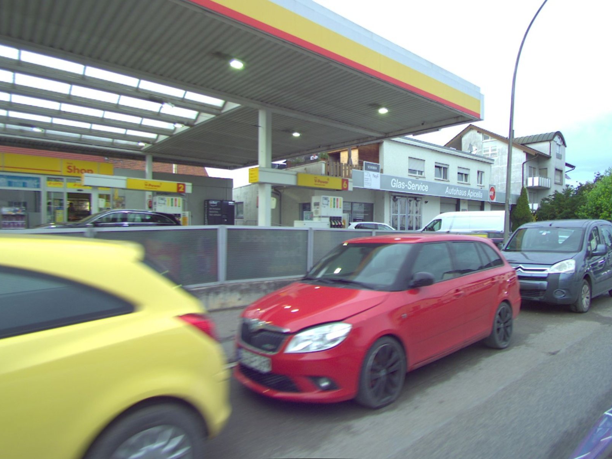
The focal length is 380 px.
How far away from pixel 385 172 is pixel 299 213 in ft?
20.8

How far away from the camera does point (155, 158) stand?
2341 cm

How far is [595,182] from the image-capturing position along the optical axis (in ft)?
148

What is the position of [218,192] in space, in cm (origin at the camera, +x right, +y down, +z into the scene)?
(-563, -229, 2465)

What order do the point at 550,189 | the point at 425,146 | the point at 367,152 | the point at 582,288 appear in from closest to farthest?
the point at 582,288 → the point at 367,152 → the point at 425,146 → the point at 550,189

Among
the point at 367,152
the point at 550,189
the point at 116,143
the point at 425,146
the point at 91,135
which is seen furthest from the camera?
the point at 550,189

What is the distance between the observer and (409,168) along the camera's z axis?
26.2m

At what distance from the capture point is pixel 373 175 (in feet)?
72.2

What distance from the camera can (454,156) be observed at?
29965 millimetres

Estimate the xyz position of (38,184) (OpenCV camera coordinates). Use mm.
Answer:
(-12921, -2085, 18530)

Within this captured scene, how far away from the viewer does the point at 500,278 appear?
4782mm

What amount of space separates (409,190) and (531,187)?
80.7ft

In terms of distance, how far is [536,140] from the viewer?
4328 centimetres

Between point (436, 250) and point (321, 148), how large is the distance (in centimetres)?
1543

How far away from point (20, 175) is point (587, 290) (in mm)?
21967

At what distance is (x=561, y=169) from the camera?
44230 millimetres

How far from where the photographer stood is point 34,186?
18.4 m

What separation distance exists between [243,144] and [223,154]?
3.33 meters

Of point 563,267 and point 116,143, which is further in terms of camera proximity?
point 116,143

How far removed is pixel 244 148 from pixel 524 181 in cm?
3395

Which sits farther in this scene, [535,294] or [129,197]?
[129,197]

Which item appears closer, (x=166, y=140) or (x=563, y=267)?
(x=563, y=267)

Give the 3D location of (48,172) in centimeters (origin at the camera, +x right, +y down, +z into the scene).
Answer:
(-1254, -269, 1870)
